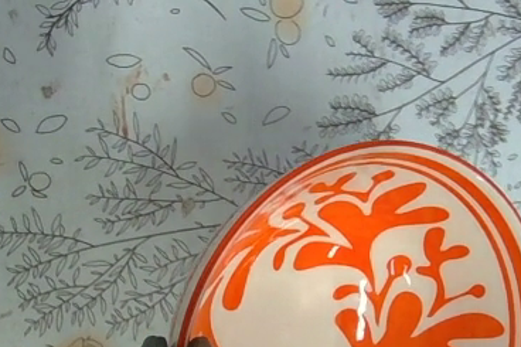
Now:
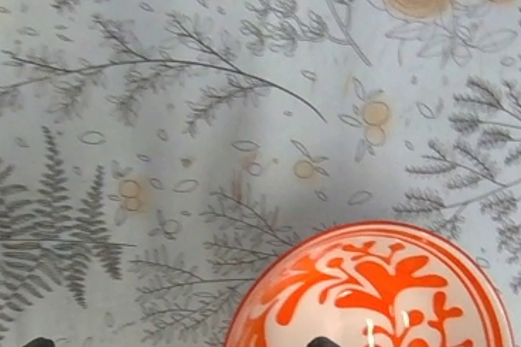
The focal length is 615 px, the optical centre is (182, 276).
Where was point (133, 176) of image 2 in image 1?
out of view
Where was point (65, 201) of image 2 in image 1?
out of view
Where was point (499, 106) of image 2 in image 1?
out of view
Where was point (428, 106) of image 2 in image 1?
out of view
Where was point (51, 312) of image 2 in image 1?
out of view
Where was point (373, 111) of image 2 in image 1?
out of view
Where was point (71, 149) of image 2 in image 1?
out of view
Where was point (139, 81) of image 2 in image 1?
out of view
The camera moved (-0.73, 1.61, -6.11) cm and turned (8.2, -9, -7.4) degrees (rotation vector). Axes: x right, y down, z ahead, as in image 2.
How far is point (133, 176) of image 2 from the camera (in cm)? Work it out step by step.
In image 1: out of view, so can't triangulate
Depth by eye: about 26.6 cm
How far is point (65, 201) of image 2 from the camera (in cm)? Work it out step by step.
In image 1: out of view, so can't triangulate
Depth by eye: about 26.3 cm
